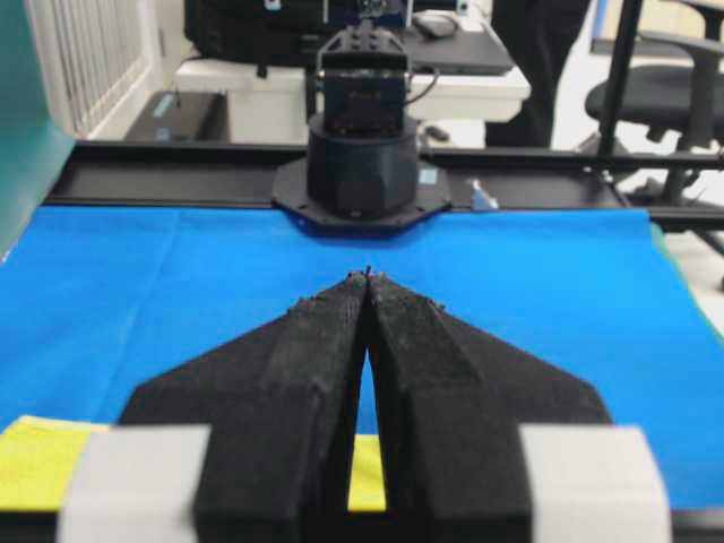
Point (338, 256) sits 0.72 metres from the camera.
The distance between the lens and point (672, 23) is 2.96 metres.
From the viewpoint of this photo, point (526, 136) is 1.89 metres away.
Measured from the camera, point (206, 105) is 1.29 metres away.
